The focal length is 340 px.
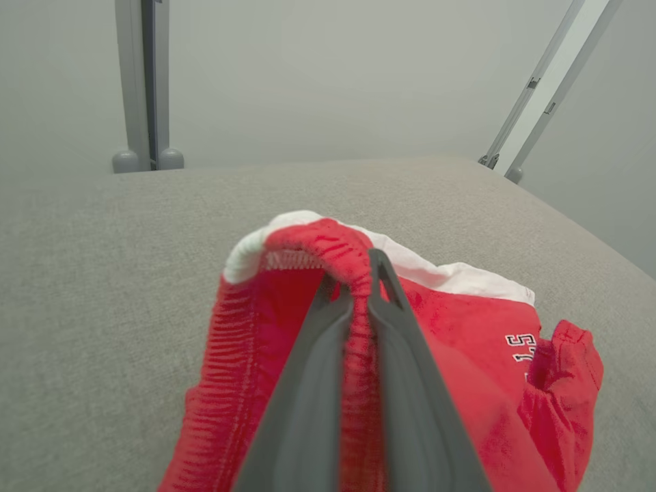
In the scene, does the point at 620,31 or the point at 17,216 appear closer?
the point at 17,216

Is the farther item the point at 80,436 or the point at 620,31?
the point at 620,31

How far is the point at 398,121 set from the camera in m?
0.816

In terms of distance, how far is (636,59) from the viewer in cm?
71.4

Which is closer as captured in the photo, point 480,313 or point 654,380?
point 480,313

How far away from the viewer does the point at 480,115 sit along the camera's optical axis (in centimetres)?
94.9

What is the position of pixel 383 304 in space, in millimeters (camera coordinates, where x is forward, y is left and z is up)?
(81, -14, -14)

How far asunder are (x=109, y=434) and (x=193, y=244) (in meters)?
0.134

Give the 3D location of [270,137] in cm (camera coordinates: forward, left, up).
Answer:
(68.4, 11.3, 21.9)

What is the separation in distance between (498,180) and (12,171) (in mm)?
757

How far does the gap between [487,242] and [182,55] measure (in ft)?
1.705

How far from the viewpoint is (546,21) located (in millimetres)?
817

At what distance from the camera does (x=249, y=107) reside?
62.3 cm

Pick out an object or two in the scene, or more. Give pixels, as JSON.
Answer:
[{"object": "red waistband", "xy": [314, 249]}]

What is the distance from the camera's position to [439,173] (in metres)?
0.516

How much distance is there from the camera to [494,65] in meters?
0.837

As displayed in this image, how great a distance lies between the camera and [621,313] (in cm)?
33.2

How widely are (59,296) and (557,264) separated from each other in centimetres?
45.8
